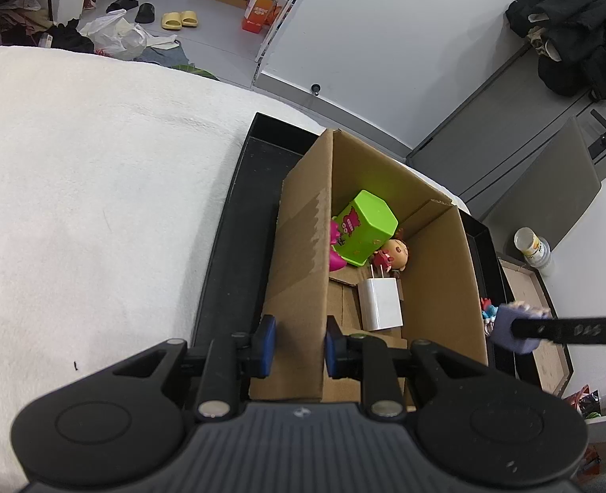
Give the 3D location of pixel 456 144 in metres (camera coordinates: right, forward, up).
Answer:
(0.753, 1.250, 0.504)

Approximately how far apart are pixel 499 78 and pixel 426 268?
4.605 feet

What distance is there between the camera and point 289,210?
0.732ft

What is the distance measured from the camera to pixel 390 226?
260mm

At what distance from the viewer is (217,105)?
326 mm

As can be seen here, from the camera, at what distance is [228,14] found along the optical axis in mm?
1563

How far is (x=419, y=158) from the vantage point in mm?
1497

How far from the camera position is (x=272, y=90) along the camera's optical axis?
125.7cm

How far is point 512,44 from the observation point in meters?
0.89

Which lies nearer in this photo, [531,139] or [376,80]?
[531,139]

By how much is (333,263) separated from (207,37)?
168.1 cm

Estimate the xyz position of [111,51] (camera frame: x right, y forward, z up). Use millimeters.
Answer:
(-683, 721, 708)

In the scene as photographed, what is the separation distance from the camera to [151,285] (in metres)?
0.20

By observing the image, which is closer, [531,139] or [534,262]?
[534,262]

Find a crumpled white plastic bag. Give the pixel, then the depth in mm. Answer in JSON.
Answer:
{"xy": [118, 35], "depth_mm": 720}

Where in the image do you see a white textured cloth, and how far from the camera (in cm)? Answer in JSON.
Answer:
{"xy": [98, 209], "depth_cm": 20.4}

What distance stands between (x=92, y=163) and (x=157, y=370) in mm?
242

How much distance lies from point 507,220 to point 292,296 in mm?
680

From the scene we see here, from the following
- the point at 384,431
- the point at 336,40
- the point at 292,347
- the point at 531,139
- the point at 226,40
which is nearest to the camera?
the point at 384,431
